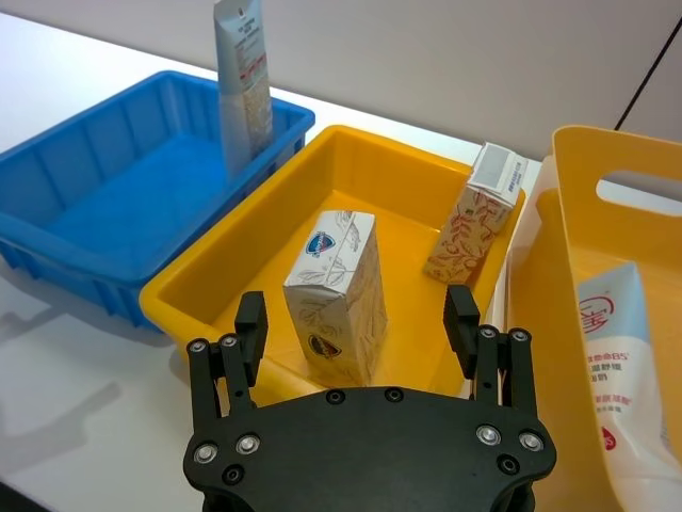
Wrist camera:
what is distance of the spot at [74, 104] to the camera
Around 50.8 centimetres.
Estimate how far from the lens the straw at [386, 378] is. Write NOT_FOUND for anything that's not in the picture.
NOT_FOUND
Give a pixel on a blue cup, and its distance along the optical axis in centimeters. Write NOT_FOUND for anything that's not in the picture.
NOT_FOUND
What's the range from the camera to the orange-speckled carton at [469, 224]? Write NOT_FOUND for anything that's not in the picture.
The camera is 29.6 centimetres from the orange-speckled carton at [469, 224].
Measure how much further back the spot at [444, 141] is relative to the white carton at [333, 282]. Write NOT_FOUND for anything that's not in the picture.
About 31.6 centimetres further away.
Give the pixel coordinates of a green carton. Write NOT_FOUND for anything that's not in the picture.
NOT_FOUND
